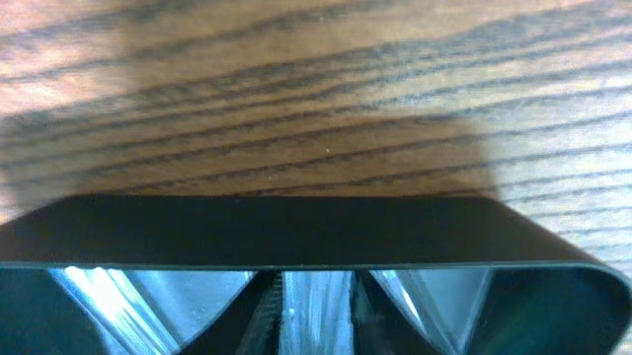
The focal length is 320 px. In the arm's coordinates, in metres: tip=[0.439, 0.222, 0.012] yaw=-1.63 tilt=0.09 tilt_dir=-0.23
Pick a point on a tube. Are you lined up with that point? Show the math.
Tube: at (316, 308)
Going straight down, the gripper lands at: (315, 238)
Error right in the picture ≈ 0.001 m
Error up in the picture ≈ -0.035 m
Picture right, in the arm's axes = (cos(yaw), sin(yaw)) = (cos(-1.63), sin(-1.63)) = (-0.059, -0.998)
Picture up, in the arm's axes = (-sin(yaw), cos(yaw)) = (0.998, -0.059)
Move = error right · picture right + error up · picture up = 0.001 · (-0.059, -0.998) + (-0.035) · (0.998, -0.059) = (-0.035, 0.001) m
New position = tip + move = (0.439, 0.222) + (-0.035, 0.001) = (0.404, 0.223) m
Length of the move = √((-0.035)² + 0.001²) = 0.035 m
Lined up (within 0.02 m)? 0.035 ≥ 0.02, so no
